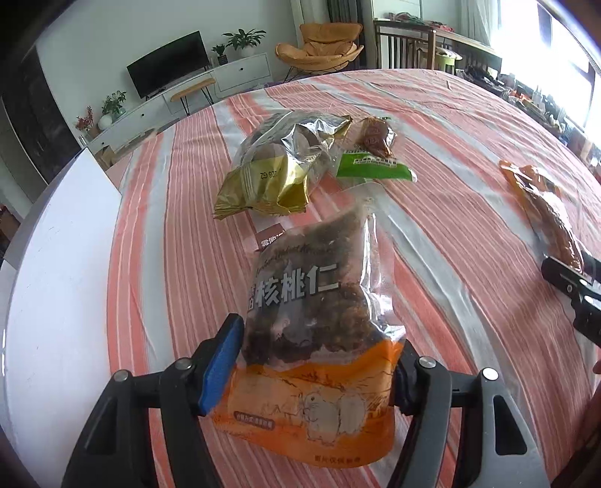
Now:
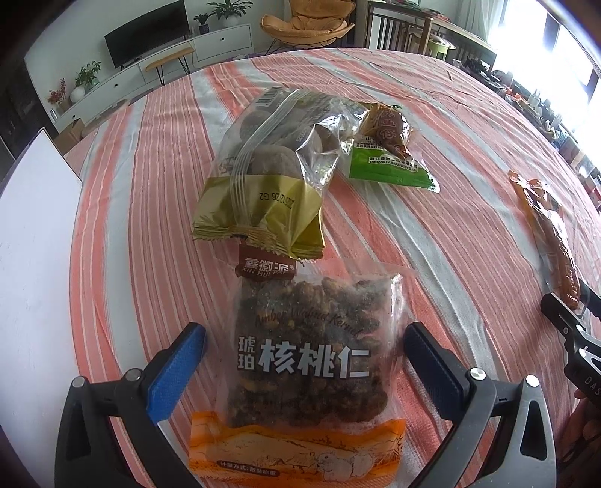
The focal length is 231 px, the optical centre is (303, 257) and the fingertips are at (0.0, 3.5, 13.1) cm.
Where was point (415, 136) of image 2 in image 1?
[399, 140]
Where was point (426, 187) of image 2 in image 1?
[405, 178]
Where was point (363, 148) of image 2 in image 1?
[351, 154]
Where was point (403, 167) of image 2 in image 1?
[382, 164]
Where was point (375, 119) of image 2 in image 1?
[364, 130]
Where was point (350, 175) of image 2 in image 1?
[337, 174]
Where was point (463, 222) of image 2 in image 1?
[445, 206]
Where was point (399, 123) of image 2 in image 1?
[384, 131]
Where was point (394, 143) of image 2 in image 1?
[378, 147]
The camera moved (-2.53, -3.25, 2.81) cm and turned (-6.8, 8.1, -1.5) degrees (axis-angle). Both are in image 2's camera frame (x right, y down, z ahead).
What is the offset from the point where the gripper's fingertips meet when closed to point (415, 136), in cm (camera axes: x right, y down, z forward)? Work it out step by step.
Same point in image 1: (399, 140)
Lens distortion: too large to triangulate
Estimated depth ≈ 16.6 cm
Right of the camera ≈ 9.8 cm
Down from the camera ≈ -10.7 cm
Offset = (right, down, depth) - fingertips = (9.8, -10.7, 16.6) - (0.0, 3.5, 13.1) = (9.8, -14.2, 3.5) cm
Between the fingers? no
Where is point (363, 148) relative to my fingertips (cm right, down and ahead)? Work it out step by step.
Same point in image 1: (351, 154)
Lens distortion: large, but it mostly cancels out here
Without the rotation = (351, 154) rotated by (6.8, -8.1, 1.5) degrees = (323, 123)
Parallax in x = 323 - 363 = -40 px
Pixels from centre = 323 - 303 = 20 px
Depth = (focal length · move right - pixels from centre · move ahead) / parallax = (231 · (-2.53) - 20 · 2.81) / (-40) = (-584.43 - 56.2) / (-40) = -640.63 / (-40) = 16.0 cm
Right of the camera ≈ 4.6 cm
Down from the camera ≈ -8.4 cm
Offset = (right, down, depth) - fingertips = (4.6, -8.4, 16.0) - (0.0, 3.5, 13.1) = (4.6, -11.9, 2.9) cm
Between the fingers? no
